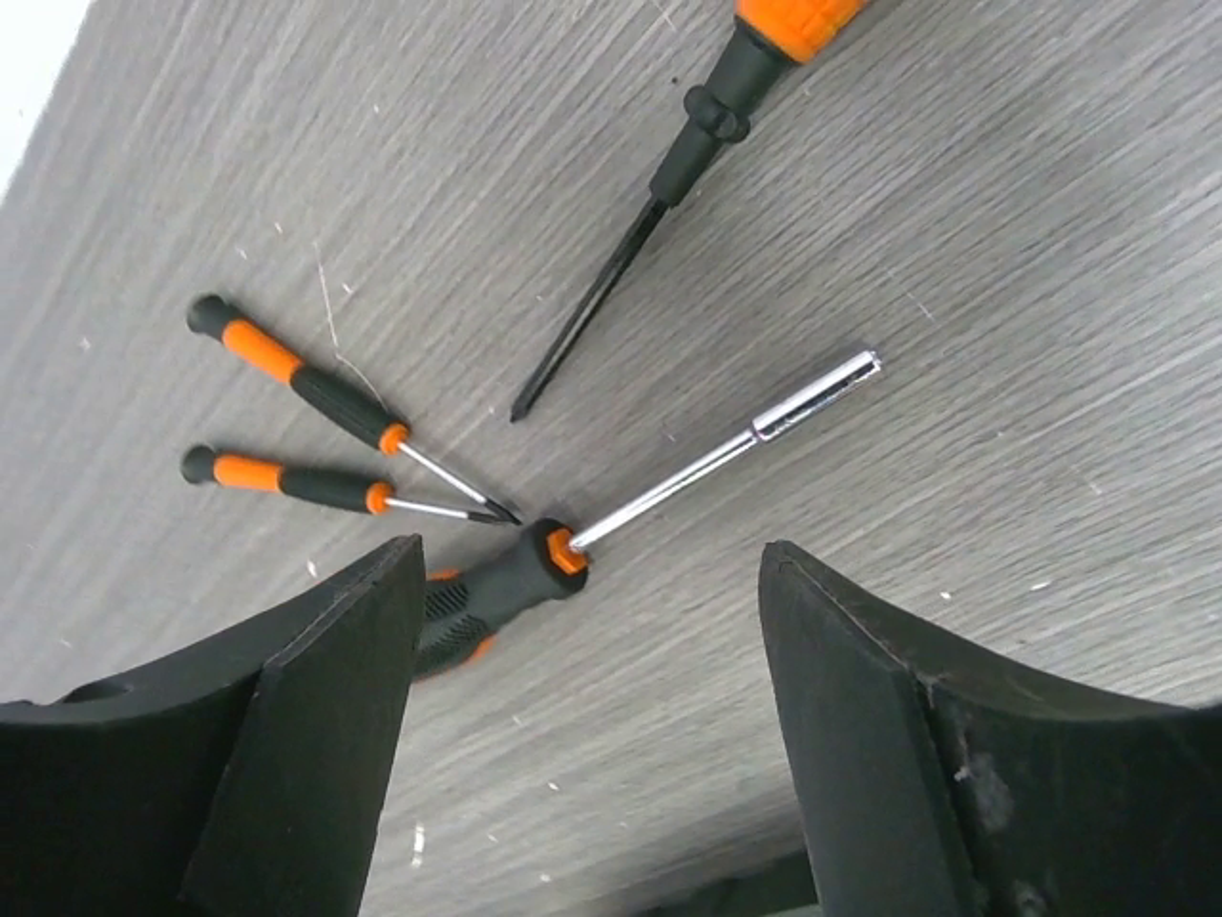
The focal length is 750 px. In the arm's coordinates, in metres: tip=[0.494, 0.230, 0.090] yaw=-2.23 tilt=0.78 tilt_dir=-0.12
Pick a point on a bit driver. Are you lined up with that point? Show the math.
Bit driver: pixel (631, 507)
Spot straight below the gripper: (709, 480)
Offset right in the picture ≈ -0.024 m
Offset up in the picture ≈ -0.010 m
Picture right, in the arm's axes = (cos(yaw), sin(yaw)) = (cos(-2.23), sin(-2.23)) = (-0.612, -0.790)
Picture up, in the arm's axes = (-sin(yaw), cos(yaw)) = (0.790, -0.612)
Move = offset right * picture right + offset up * picture up = -0.024 * (-0.612, -0.790) + (-0.010) * (0.790, -0.612) = (0.007, 0.025) m
Target = tip + move = (0.494, 0.230) + (0.007, 0.025) = (0.501, 0.255) m
Distance to move = sqrt(0.007^2 + 0.025^2) = 0.026 m
Lined up (within 0.02 m)? 0.026 >= 0.02, so no
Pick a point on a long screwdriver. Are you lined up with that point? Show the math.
Long screwdriver: pixel (659, 182)
Spot straight below the gripper: (709, 480)
Offset right in the picture ≈ -0.010 m
Offset up in the picture ≈ 0.078 m
Picture right, in the arm's axes = (cos(yaw), sin(yaw)) = (cos(-2.23), sin(-2.23)) = (-0.612, -0.790)
Picture up, in the arm's axes = (-sin(yaw), cos(yaw)) = (0.790, -0.612)
Move = offset right * picture right + offset up * picture up = -0.010 * (-0.612, -0.790) + 0.078 * (0.790, -0.612) = (0.068, -0.040) m
Target = tip + move = (0.494, 0.230) + (0.068, -0.040) = (0.562, 0.190) m
Distance to move = sqrt(0.068^2 + (-0.040)^2) = 0.079 m
Lined up (within 0.02 m)? 0.079 >= 0.02, so no
